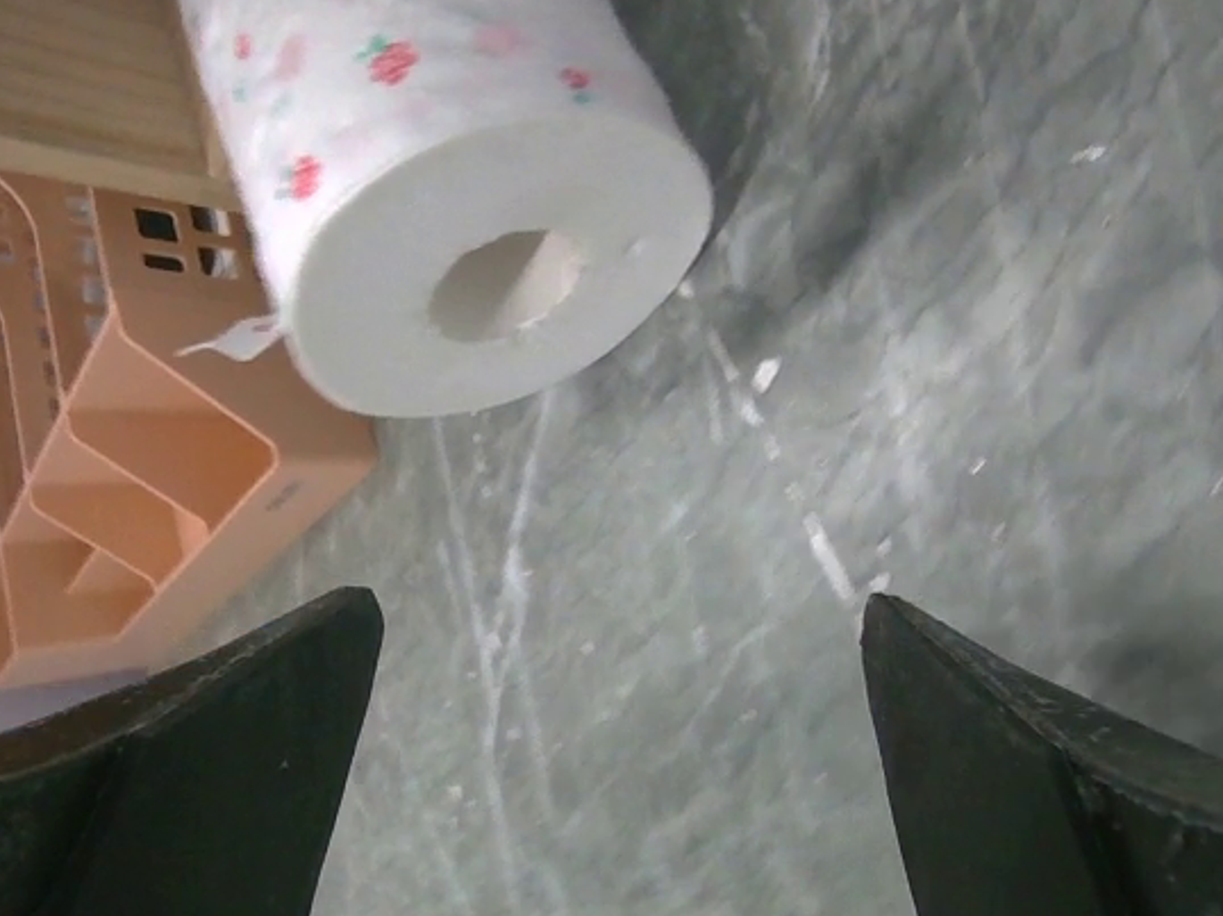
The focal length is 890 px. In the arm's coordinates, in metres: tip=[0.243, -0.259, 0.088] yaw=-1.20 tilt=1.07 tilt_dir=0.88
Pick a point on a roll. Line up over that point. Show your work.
Roll: pixel (476, 189)
Spot straight below the gripper: (884, 590)
Gap right in the picture ≈ -0.049 m
Gap up in the picture ≈ 0.084 m
Picture right, in the arm's axes = (cos(yaw), sin(yaw)) = (cos(-1.20), sin(-1.20)) = (0.362, -0.932)
Picture up, in the arm's axes = (-sin(yaw), cos(yaw)) = (0.932, 0.362)
Move = gap right · picture right + gap up · picture up = -0.049 · (0.362, -0.932) + 0.084 · (0.932, 0.362) = (0.061, 0.076) m
Goal = tip + move = (0.243, -0.259) + (0.061, 0.076) = (0.304, -0.183) m
Length of the move = √(0.061² + 0.076²) = 0.097 m
Lined up to begin with (within 0.02 m)? 0.097 ≥ 0.02, so no
